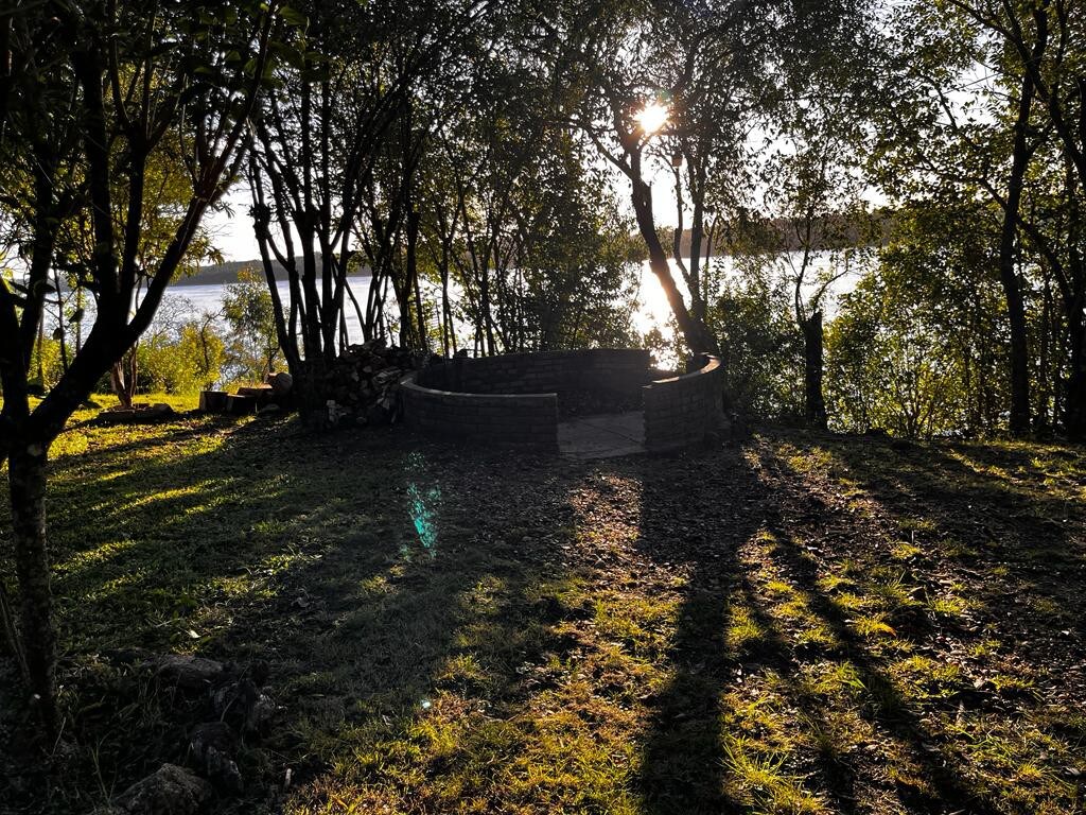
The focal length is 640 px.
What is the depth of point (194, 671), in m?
3.209
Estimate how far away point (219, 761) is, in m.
2.727
